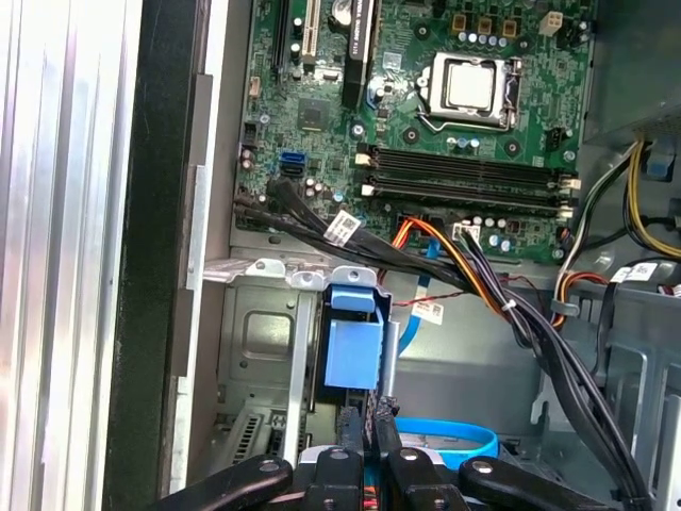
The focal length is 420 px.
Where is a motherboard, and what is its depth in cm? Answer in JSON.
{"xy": [436, 111], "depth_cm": 29.8}
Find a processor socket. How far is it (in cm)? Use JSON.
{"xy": [466, 91], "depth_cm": 29.7}
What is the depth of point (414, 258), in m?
0.243
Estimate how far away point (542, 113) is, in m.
0.305
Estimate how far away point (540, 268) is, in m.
0.320
